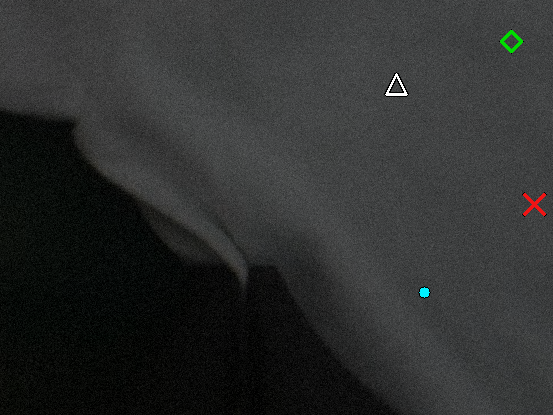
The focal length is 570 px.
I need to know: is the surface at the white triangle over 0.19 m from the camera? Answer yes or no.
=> No.
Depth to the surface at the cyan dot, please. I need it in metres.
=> 0.124
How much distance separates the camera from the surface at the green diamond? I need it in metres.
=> 0.123
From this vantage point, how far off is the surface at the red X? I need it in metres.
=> 0.127
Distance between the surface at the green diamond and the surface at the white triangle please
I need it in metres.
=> 0.026
